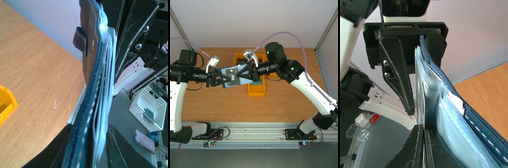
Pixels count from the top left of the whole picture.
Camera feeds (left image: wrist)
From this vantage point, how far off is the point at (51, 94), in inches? 23.6 in
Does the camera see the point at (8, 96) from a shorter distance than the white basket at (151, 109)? Yes
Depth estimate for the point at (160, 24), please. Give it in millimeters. 139 mm
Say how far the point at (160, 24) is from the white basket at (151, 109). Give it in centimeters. 93.6 cm
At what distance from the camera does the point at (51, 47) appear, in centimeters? 78.0 cm
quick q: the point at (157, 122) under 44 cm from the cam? No
